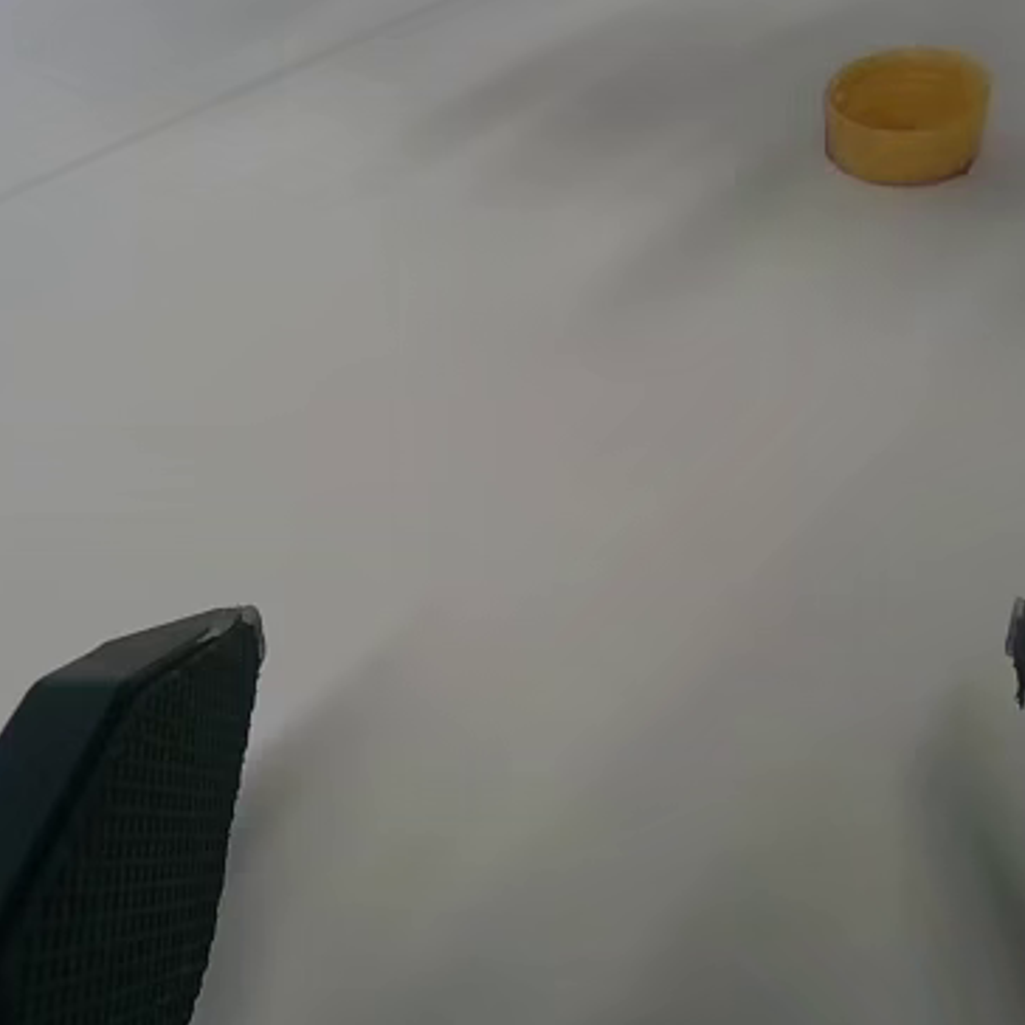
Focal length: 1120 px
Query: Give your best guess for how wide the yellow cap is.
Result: 28 mm
